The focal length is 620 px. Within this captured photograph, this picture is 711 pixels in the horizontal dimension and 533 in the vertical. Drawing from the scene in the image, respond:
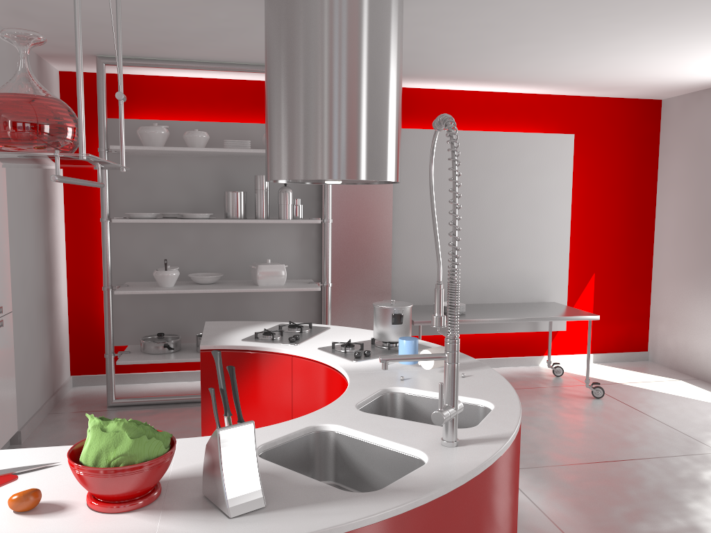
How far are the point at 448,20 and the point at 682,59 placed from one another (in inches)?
78.7

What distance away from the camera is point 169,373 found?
17.5 ft

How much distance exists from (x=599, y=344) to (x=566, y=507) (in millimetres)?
3303

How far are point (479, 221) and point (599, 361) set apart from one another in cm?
202

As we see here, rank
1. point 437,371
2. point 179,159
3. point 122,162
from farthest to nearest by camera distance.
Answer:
1. point 179,159
2. point 437,371
3. point 122,162

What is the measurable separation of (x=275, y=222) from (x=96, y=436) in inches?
130

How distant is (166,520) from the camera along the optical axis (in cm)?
129

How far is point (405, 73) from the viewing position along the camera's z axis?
16.2 feet

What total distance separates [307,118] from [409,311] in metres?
0.98

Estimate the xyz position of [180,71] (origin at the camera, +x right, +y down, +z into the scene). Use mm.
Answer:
(-1402, -1563, 4923)

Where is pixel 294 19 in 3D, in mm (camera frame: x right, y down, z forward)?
(-258, -1052, 2617)

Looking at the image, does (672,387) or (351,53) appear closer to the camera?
(351,53)

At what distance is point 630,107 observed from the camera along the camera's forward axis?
5.96m

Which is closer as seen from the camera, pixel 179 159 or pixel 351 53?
pixel 351 53

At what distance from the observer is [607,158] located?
5972 mm

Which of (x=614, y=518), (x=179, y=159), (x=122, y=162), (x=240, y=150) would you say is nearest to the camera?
(x=122, y=162)

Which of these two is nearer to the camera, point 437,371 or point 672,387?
point 437,371

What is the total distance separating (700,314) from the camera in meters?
5.56

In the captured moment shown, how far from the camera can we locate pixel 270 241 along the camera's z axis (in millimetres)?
5115

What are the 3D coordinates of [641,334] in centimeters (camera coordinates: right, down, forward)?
(289, 69, 623)

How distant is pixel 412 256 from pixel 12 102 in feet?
14.2

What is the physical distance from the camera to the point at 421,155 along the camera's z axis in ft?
17.4

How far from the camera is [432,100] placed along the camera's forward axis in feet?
18.3
